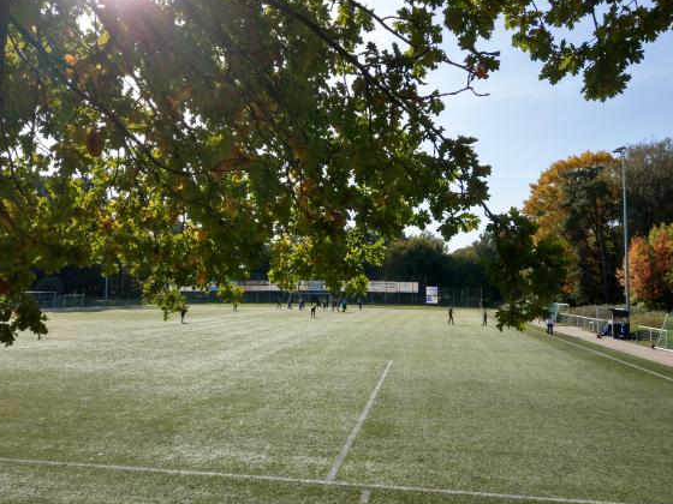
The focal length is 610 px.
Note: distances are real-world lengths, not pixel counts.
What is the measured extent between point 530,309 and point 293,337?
28.5 metres

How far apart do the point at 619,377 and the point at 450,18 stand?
1894 centimetres

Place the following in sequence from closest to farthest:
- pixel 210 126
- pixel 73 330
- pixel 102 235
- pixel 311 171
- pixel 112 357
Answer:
1. pixel 311 171
2. pixel 210 126
3. pixel 102 235
4. pixel 112 357
5. pixel 73 330

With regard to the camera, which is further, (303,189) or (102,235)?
(102,235)

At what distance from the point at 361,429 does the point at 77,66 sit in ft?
31.0

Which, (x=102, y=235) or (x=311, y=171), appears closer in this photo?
(x=311, y=171)

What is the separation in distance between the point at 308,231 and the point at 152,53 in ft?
7.87

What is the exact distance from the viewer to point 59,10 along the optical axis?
6182 millimetres

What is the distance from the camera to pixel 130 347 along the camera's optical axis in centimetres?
2657

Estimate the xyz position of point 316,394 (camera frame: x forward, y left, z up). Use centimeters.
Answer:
(1686, 54, -390)

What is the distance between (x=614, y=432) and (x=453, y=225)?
32.7 ft

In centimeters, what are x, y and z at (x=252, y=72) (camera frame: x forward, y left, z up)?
(632, 86, 186)

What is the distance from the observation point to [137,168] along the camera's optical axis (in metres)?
7.22

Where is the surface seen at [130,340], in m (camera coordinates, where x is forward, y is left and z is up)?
(29.56, 9.89, -4.24)

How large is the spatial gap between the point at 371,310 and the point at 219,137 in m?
65.4

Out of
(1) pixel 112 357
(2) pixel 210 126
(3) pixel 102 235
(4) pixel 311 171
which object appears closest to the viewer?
(4) pixel 311 171

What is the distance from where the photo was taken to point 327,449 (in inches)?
452

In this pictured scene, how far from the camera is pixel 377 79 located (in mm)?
5837

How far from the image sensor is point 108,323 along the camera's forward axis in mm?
40040

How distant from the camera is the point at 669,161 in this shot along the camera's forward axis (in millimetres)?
61464

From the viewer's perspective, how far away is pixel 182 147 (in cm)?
623

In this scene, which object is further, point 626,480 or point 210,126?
point 626,480

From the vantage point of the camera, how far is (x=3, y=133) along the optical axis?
6410 millimetres
